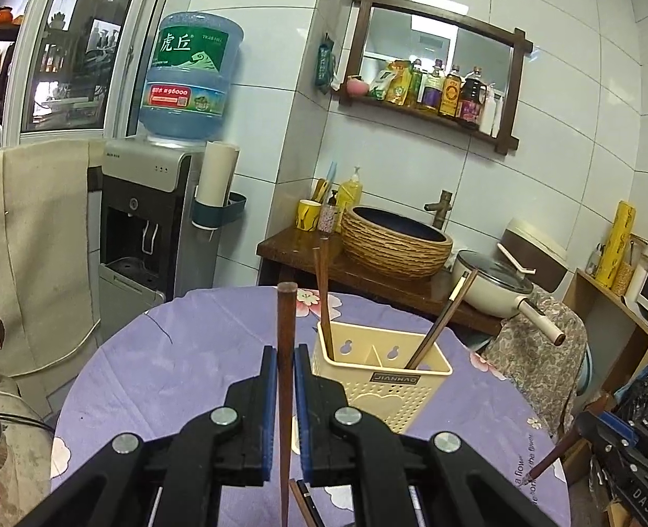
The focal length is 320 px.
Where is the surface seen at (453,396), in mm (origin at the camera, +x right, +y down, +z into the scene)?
(233, 229, 500)

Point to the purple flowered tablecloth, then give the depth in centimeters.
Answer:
(194,364), 42.2 centimeters

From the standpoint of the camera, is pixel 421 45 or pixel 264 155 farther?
pixel 421 45

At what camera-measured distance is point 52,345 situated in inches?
29.62

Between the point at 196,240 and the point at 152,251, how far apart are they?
142 millimetres

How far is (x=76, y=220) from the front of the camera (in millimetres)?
761

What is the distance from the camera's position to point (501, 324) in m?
0.873

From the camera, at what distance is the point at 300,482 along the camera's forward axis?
0.293m

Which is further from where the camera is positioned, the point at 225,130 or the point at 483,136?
the point at 483,136

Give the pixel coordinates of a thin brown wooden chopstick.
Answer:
(286, 406)

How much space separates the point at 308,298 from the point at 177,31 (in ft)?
2.623

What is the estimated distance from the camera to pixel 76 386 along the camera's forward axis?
300mm

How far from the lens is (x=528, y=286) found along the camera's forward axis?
86.2 cm

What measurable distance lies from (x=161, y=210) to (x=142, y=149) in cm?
18.7

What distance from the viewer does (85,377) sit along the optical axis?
1.049 feet

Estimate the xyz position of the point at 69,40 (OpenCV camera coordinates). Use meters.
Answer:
(-0.738, -0.698, 0.556)

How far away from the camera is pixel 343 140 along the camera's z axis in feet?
4.194

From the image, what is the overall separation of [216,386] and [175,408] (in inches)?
2.79

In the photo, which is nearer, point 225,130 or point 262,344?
point 262,344
